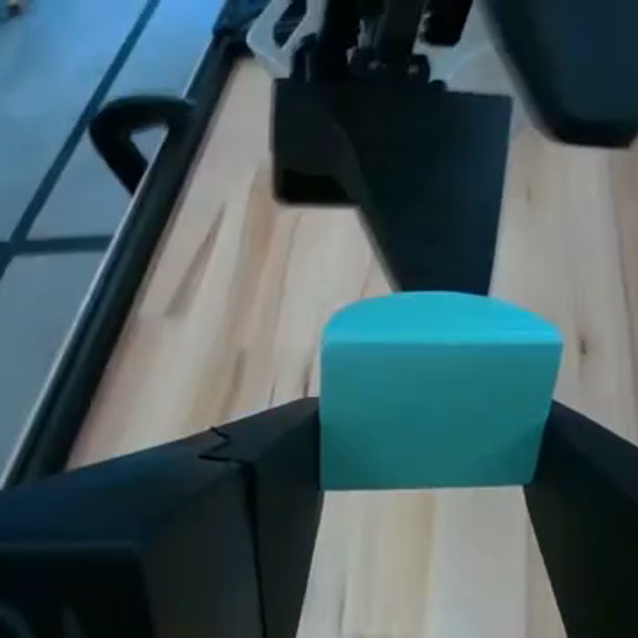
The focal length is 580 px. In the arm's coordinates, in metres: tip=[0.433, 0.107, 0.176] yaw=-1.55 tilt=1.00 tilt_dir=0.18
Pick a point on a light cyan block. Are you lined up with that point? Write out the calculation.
Light cyan block: pixel (440, 390)
Where the gripper would land if lowered straight down: (418, 424)
Offset right in the image ≈ 0.007 m
Offset up in the image ≈ -0.004 m
Image right, in the arm's axes = (cos(yaw), sin(yaw)) = (cos(-1.55), sin(-1.55)) = (0.021, -1.000)
Image up, in the arm's axes = (-sin(yaw), cos(yaw)) = (1.000, 0.021)
Move = offset right × image right + offset up × image up = 0.007 × (0.021, -1.000) + (-0.004) × (1.000, 0.021) = (-0.004, -0.007) m
Target = tip + move = (0.433, 0.107) + (-0.004, -0.007) = (0.429, 0.100) m
Length of the move = √((-0.004)² + (-0.007)²) = 0.008 m
Lined up (within 0.02 m)? 0.008 < 0.02, so yes
